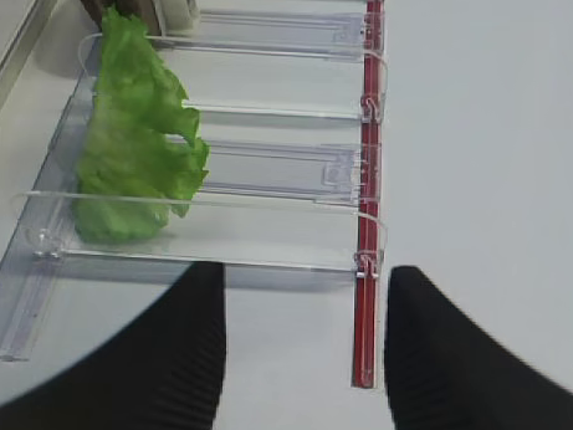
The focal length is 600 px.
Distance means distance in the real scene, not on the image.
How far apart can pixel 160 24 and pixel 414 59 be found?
0.551ft

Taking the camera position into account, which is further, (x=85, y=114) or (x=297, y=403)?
(x=85, y=114)

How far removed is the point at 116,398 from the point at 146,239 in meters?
0.260

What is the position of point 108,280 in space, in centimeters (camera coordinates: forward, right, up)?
(31.6, -9.0, -3.3)

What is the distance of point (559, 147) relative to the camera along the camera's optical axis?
35.5 centimetres

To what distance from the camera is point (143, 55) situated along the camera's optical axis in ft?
0.881

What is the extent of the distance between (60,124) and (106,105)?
98mm

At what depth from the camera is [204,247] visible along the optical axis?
0.324 meters

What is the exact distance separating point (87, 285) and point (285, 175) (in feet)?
0.390

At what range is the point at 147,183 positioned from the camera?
303mm

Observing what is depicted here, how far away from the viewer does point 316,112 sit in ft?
1.223

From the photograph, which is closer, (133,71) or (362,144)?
(133,71)

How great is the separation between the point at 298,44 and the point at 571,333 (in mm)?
244

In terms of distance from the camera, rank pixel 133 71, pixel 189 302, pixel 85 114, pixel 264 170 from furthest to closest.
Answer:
pixel 85 114
pixel 264 170
pixel 133 71
pixel 189 302

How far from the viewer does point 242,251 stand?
322 mm

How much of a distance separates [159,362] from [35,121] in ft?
1.086

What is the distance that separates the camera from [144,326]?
0.303 feet

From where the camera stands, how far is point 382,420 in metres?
0.275

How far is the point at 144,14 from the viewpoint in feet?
1.193

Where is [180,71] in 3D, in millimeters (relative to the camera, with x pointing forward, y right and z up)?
(395, -69, 94)

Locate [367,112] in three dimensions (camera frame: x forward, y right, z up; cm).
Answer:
(37.2, 5.0, 6.4)

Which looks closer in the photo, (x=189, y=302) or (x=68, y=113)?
(x=189, y=302)

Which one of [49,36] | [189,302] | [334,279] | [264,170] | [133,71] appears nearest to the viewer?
[189,302]
